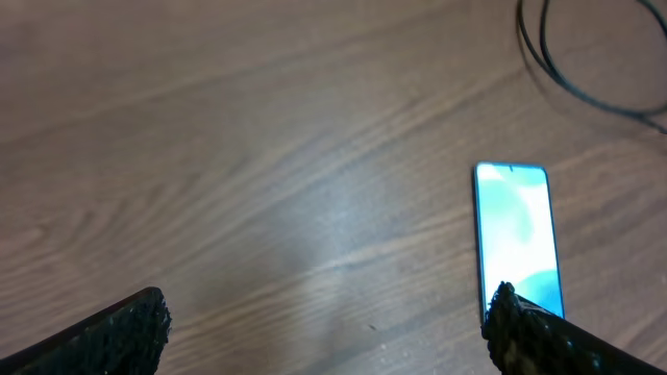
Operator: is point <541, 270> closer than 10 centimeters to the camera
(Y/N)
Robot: N
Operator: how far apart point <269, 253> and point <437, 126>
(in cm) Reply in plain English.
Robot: That's roughly 20.9 centimeters.
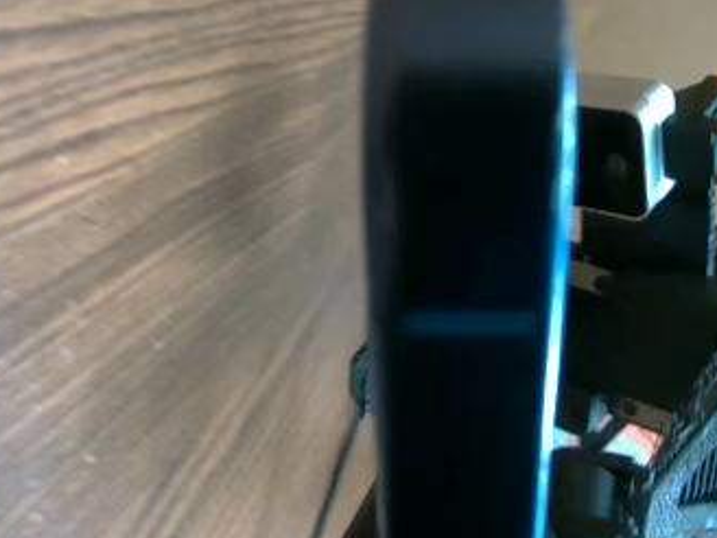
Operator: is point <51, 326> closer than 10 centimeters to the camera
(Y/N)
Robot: N
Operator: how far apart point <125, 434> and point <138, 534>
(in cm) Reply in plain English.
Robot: That's roughly 4.0 centimeters.
